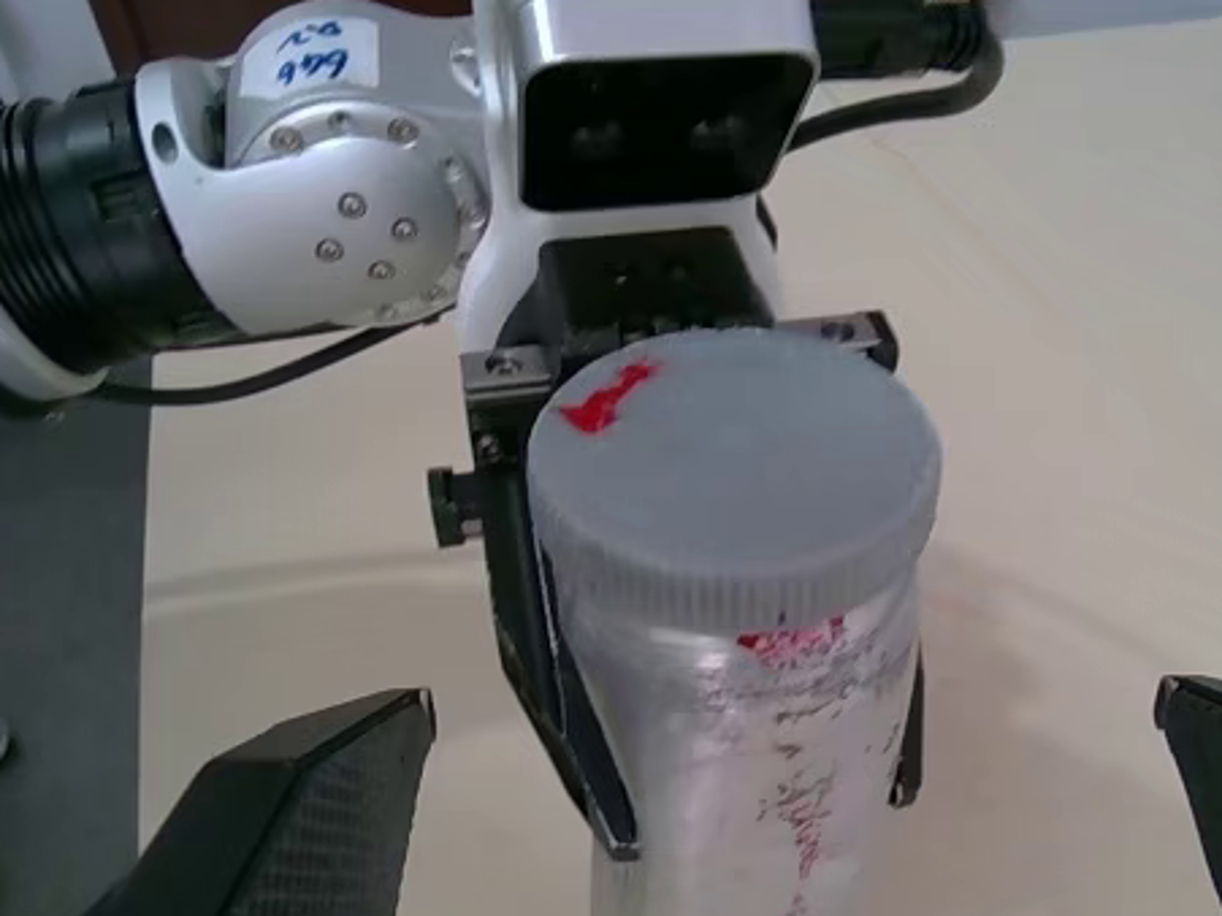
<question>width of the grey lid? Round it.</question>
<answer>5 cm</answer>
